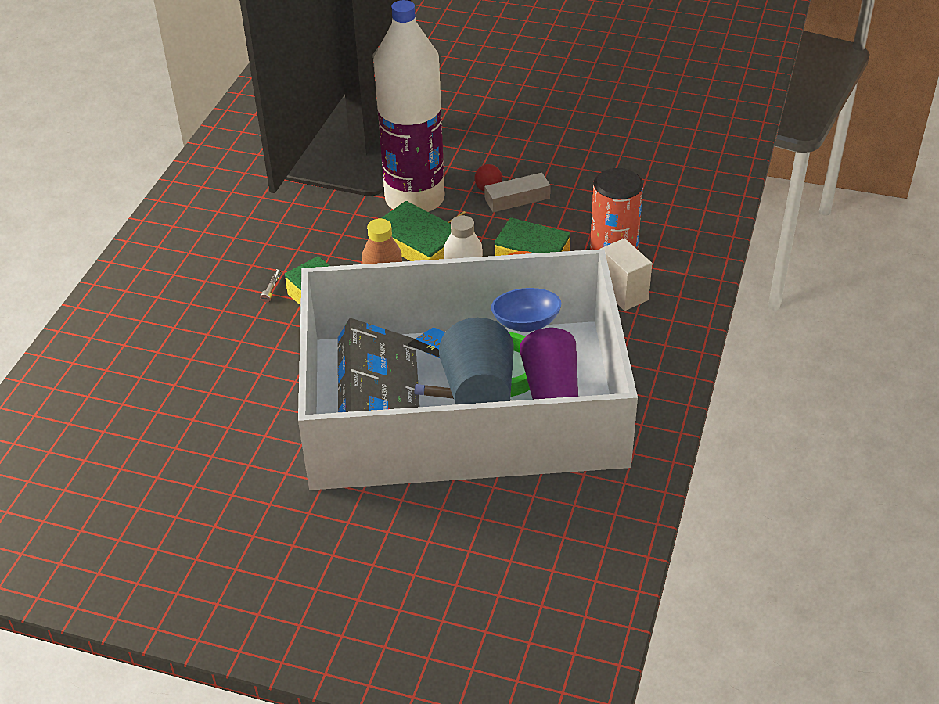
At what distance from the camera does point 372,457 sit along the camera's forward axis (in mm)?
1549

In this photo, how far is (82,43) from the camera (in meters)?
3.91

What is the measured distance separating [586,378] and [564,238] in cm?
23.5

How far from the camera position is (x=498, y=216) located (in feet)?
6.36

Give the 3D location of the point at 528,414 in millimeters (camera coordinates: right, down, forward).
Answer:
(67, 71, 1517)

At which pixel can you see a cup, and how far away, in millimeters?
[477, 360], 1556 millimeters

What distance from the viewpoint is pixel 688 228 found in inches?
75.25

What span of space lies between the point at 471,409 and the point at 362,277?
27.9 centimetres

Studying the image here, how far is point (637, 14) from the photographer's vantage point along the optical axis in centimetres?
233.0

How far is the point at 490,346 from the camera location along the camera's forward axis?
1.58m

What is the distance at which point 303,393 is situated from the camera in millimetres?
1526

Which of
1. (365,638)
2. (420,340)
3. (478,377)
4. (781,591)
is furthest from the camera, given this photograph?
(781,591)

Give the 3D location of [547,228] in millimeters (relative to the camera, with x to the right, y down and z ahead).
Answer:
(107, -170, 1855)

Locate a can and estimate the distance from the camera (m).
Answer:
[616,207], 1.783 m

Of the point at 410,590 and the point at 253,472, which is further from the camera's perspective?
the point at 253,472

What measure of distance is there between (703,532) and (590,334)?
95.9 centimetres

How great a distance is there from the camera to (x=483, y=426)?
1.52 m

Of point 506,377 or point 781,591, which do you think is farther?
point 781,591

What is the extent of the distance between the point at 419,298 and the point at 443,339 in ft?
0.38
